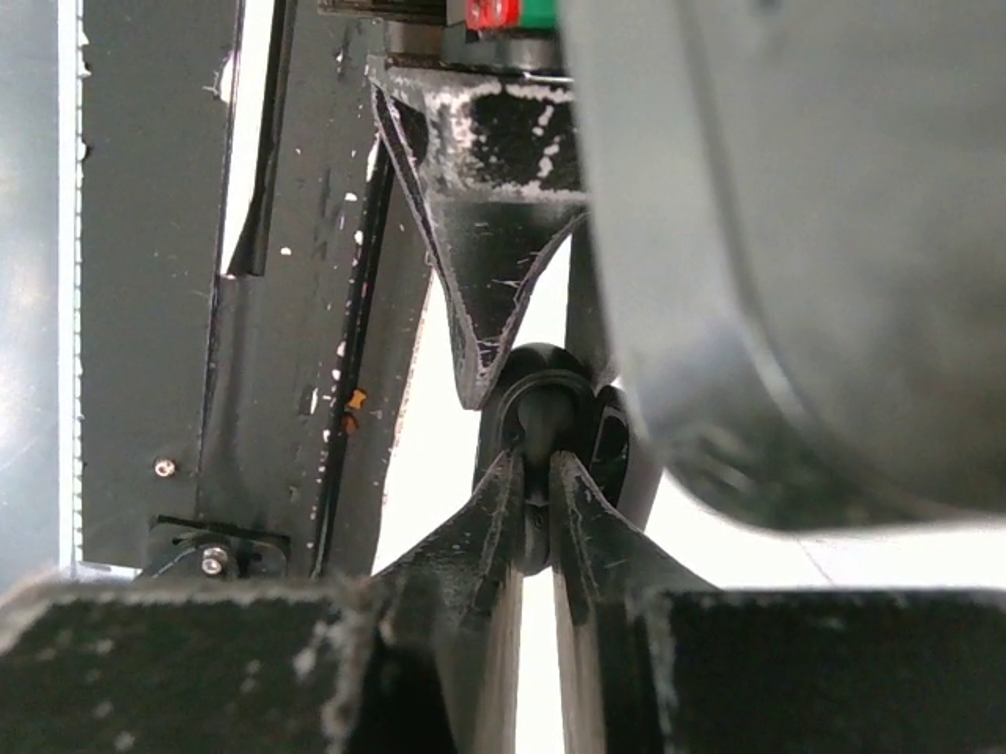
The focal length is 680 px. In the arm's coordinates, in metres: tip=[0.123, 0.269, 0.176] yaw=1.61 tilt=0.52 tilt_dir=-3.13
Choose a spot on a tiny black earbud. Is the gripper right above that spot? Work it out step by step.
Tiny black earbud: at (541, 421)
Spot straight below the gripper: (534, 283)
Error right in the picture: about 0.001 m
Error up in the picture: about 0.007 m (measured in the arm's xy plane; from this camera angle, the point appears below the landing spot)
Picture right, in the arm's axes = (cos(yaw), sin(yaw)) = (cos(1.61), sin(1.61)) = (-0.039, 0.999)
Picture up, in the arm's axes = (-sin(yaw), cos(yaw)) = (-0.999, -0.039)
Move = error right * picture right + error up * picture up = 0.001 * (-0.039, 0.999) + 0.007 * (-0.999, -0.039) = (-0.007, 0.001) m
Target = tip + move = (0.123, 0.269) + (-0.007, 0.001) = (0.116, 0.270) m
Distance to move = sqrt((-0.007)^2 + 0.001^2) = 0.007 m
Lined up (within 0.02 m)? 0.007 < 0.02, so yes
